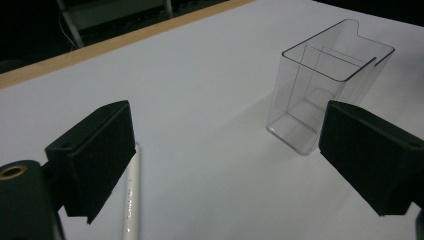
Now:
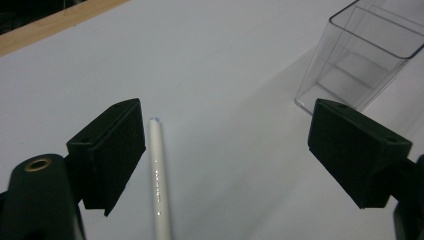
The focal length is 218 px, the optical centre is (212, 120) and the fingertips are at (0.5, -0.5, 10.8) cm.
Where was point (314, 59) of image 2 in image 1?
[279, 89]
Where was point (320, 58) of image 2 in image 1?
[283, 89]
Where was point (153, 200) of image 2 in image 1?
[124, 218]
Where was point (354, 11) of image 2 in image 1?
[306, 48]
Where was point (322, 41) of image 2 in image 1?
[280, 72]
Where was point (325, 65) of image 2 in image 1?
[291, 96]
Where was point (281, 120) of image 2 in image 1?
[254, 145]
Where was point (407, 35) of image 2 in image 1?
[351, 67]
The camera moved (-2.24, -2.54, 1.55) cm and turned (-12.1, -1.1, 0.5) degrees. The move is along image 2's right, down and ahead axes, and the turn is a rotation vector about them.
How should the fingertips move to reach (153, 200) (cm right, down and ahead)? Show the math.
Match in image 1: (124, 218)
Lens distortion: small
Without the rotation = (124, 218) rotated by (12.1, 1.1, -0.5) degrees = (135, 167)
Shift in y = 167 - 200 = -33 px
Pixels from centre = 167 - 120 = 47 px
Depth = (focal length * move down - pixels from centre * move ahead) / shift = (218 * (-2.54) - 47 * 1.55) / (-33) = (-553.72 - 72.85) / (-33) = -626.57 / (-33) = 19.0 cm
Right of the camera = (x - centre x) * depth / focal length = (153 - 212) * 19.0 / 218 = -5.1 cm
Down from the camera = (y - centre y) * depth / focal length = (200 - 120) * 19.0 / 218 = 7.0 cm
Offset = (right, down, depth) - fingertips = (-5.1, 7.0, 19.0) - (0.5, -0.5, 10.8) = (-5.6, 7.5, 8.2) cm
Between the fingers? no
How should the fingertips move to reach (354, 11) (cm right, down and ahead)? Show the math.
Match in image 1: (306, 48)
Lens distortion: small
Without the rotation = (306, 48) rotated by (12.1, 1.1, -0.5) degrees = (320, -10)
Shift in x = 320 - 354 = -34 px
Pixels from centre = 320 - 212 = 108 px
Depth = (focal length * move right - pixels from centre * move ahead) / shift = (218 * (-2.24) - 108 * 1.55) / (-34) = (-488.32 - 167.4) / (-34) = -655.72 / (-34) = 19.3 cm
Right of the camera ~ 12.8 cm
Down from the camera ~ -9.8 cm
Offset = (right, down, depth) - fingertips = (12.8, -9.8, 19.3) - (0.5, -0.5, 10.8) = (12.3, -9.3, 8.5) cm
Between the fingers? no
